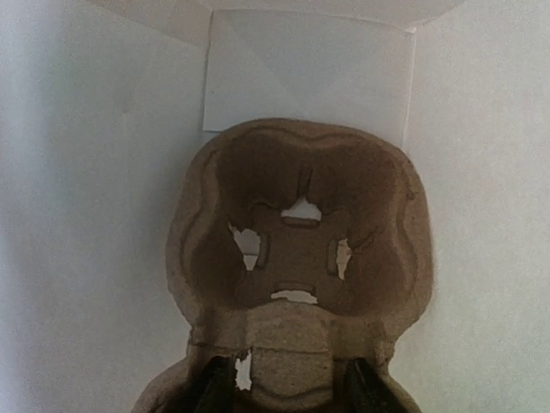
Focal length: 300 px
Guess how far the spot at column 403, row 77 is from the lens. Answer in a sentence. The range from the camera to the spot at column 403, row 77 is 14.9 cm.
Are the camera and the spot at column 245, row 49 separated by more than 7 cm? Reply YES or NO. YES.
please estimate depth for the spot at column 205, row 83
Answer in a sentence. The scene depth at the spot at column 205, row 83 is 14.9 cm.
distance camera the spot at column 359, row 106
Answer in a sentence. From where the picture was taken, the spot at column 359, row 106 is about 15.5 cm away.
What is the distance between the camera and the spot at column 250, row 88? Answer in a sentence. The range from the camera to the spot at column 250, row 88 is 15.2 cm.
